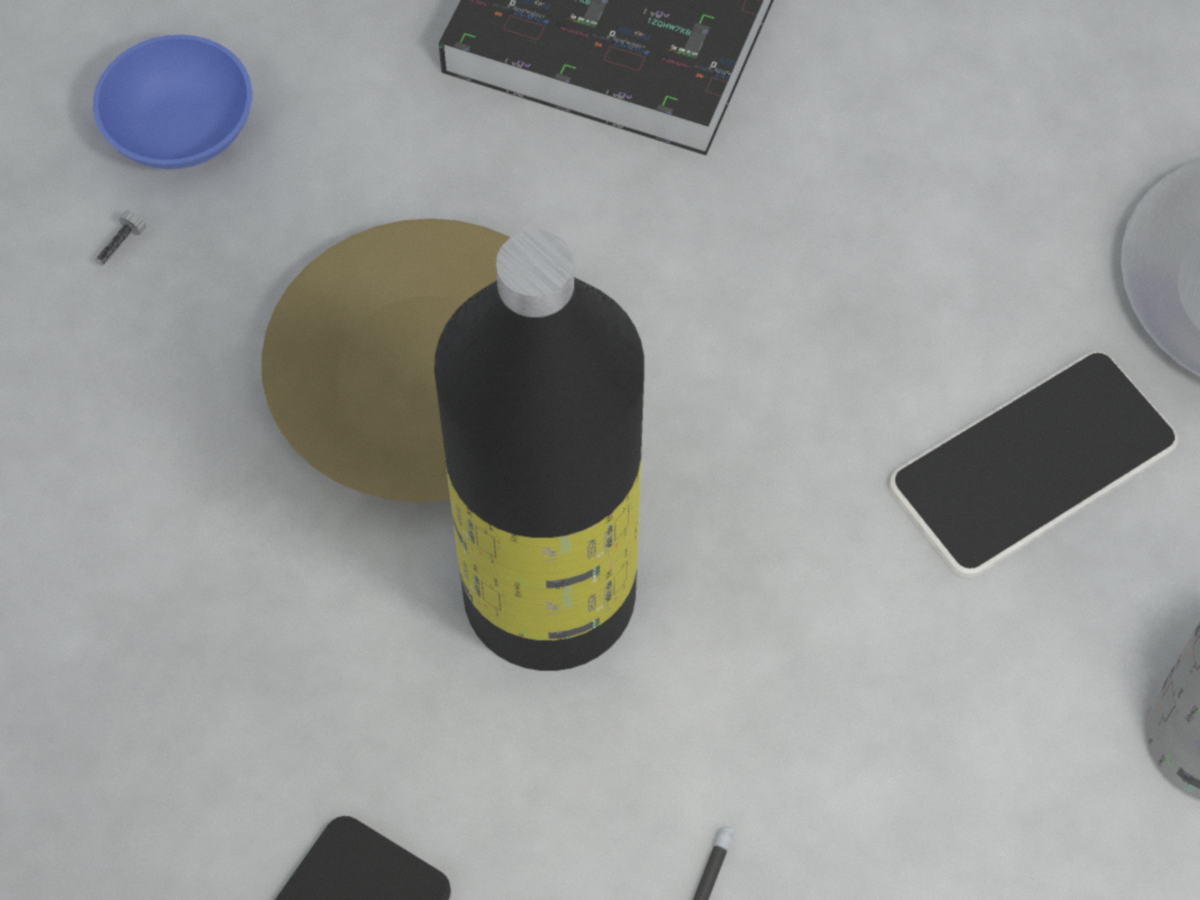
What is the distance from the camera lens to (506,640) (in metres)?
1.112

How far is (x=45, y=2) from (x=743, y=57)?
40.8 cm

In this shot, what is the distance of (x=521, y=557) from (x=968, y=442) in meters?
0.287

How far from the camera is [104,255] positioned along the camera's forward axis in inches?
48.64

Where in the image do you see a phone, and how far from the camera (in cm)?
[1032, 463], 117.9 cm

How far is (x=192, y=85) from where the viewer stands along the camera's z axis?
1293 mm

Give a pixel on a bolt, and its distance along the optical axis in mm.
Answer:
(126, 229), 1244 mm

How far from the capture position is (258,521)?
117.3cm

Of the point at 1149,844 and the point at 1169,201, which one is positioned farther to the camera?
the point at 1169,201

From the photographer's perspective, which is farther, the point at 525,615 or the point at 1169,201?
the point at 1169,201

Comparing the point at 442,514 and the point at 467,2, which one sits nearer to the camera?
the point at 442,514

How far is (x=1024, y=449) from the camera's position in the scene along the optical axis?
1.183 metres

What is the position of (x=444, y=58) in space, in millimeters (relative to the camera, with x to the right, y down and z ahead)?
(-88, -223, 1294)

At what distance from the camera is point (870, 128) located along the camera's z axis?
1287mm

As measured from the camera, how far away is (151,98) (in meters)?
1.290

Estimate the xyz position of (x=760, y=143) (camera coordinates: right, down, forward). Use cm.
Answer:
(9.0, -17.3, 128.2)

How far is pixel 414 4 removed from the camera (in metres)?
1.327

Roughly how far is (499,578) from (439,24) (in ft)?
1.355

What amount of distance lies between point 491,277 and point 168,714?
0.954ft
